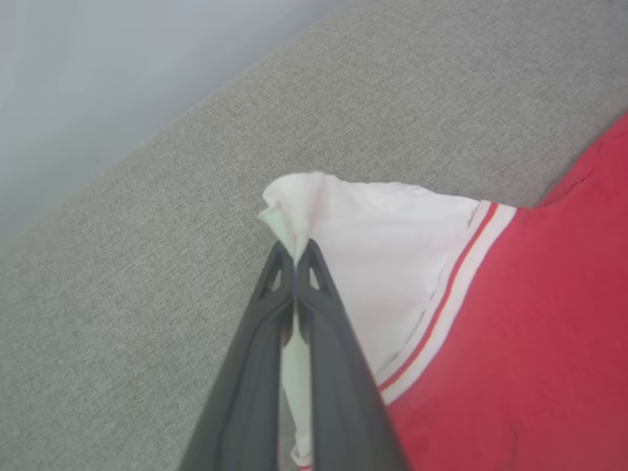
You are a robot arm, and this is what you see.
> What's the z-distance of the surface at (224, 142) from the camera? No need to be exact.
23cm.
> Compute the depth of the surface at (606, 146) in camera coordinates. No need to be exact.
Its depth is about 20cm.
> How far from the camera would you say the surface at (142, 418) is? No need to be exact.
I'd say 17cm.
